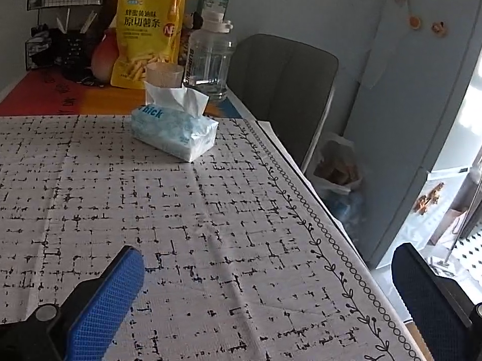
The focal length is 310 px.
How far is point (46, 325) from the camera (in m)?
0.059
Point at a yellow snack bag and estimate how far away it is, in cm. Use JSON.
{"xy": [146, 34], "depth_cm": 70.8}
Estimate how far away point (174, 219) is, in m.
0.400
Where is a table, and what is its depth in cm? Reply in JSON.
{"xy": [12, 221], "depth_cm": 30.1}
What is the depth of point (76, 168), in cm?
43.0
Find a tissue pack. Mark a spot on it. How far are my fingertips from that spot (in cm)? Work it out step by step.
Where the fingertips would meet: pixel (264, 242), depth ~ 13.1 cm
Tissue pack: pixel (173, 130), depth ~ 51.4 cm
Forward = object depth - fingertip depth = 51.4 - 13.1 = 38.3 cm
Right of the fingertips ~ -15.5 cm
Down from the fingertips ~ -8.7 cm
Distance = sqrt(forward**2 + right**2 + down**2) = sqrt(38.3**2 + (-15.5)**2 + (-8.7)**2) = 42.2 cm
